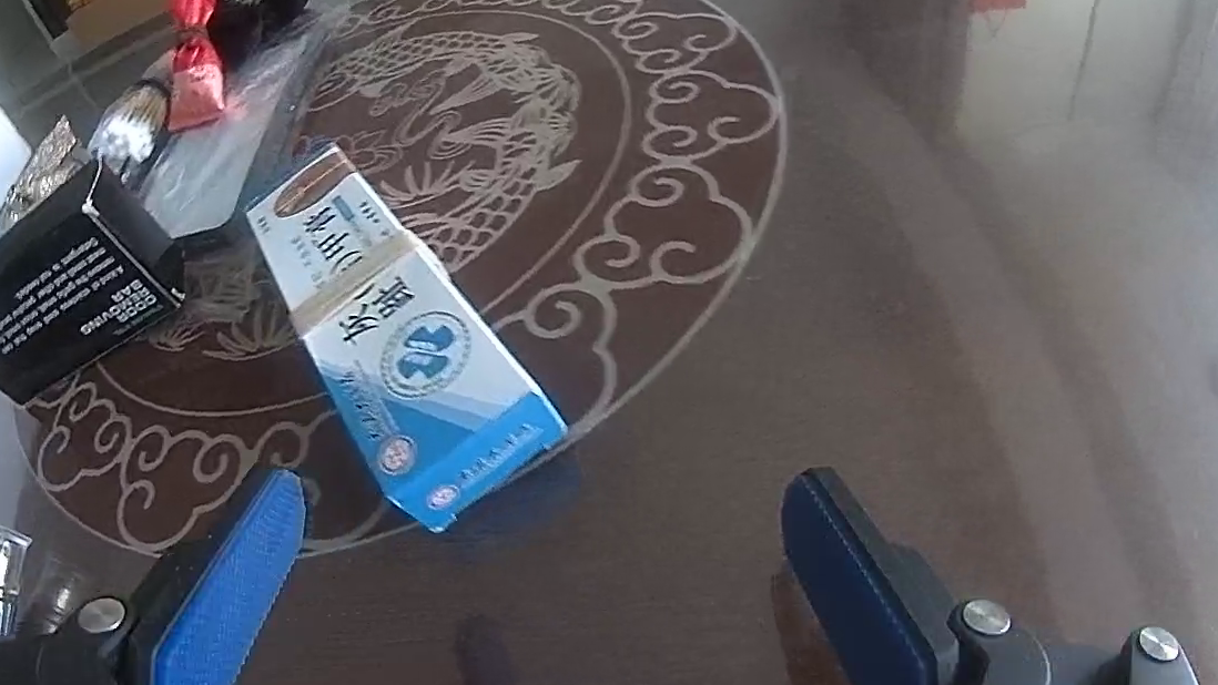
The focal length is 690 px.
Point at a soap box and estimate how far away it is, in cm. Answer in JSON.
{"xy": [429, 396], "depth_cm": 15.4}
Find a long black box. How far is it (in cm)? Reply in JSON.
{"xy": [79, 275], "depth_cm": 21.1}
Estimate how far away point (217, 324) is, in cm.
23.2
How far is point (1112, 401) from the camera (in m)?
0.127
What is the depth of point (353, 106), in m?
0.305
